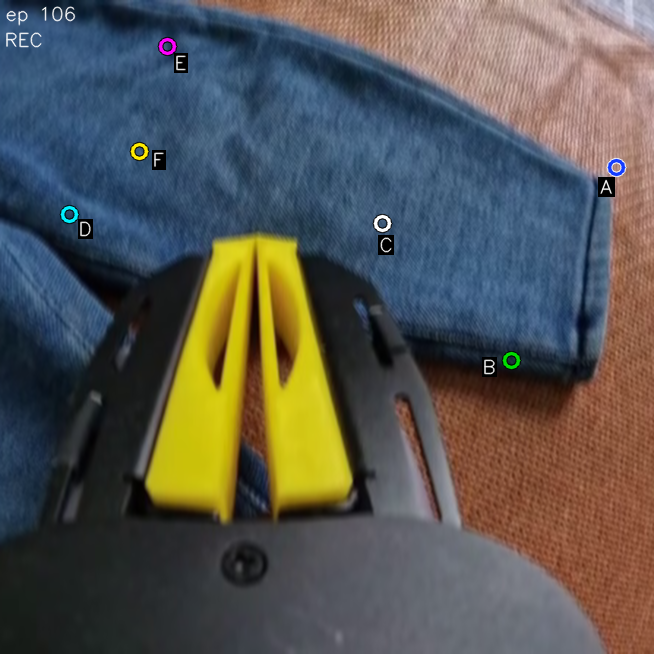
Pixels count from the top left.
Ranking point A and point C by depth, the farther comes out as point A.
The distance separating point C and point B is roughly 13 cm.
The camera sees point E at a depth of 31 cm.
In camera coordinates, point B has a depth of 27 cm.
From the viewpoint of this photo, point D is 24 cm away.
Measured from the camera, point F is 28 cm away.
